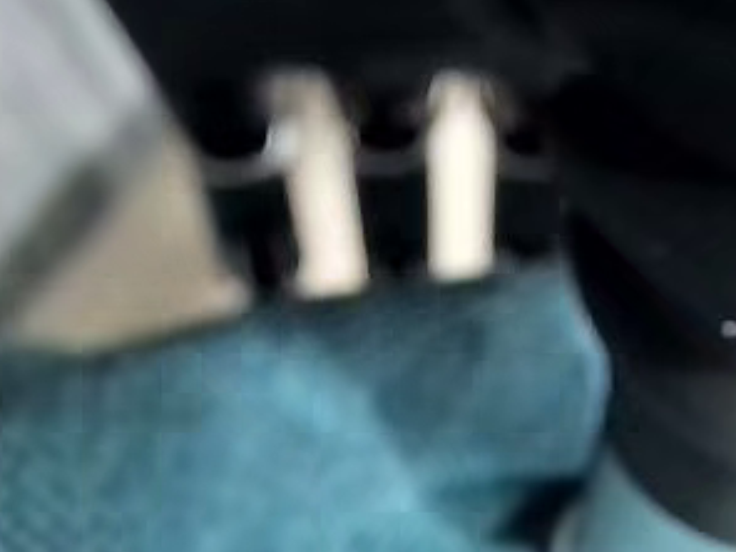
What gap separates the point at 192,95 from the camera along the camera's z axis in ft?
0.383

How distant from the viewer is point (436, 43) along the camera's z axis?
103 mm

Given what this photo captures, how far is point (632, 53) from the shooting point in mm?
63

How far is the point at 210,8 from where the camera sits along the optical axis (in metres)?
0.105

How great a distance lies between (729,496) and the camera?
0.197ft

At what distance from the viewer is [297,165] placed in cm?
12.3

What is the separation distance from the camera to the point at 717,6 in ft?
0.185

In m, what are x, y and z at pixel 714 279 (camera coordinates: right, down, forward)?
(0.026, 0.000, 0.056)

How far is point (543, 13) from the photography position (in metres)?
0.072

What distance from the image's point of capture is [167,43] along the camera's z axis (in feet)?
0.361
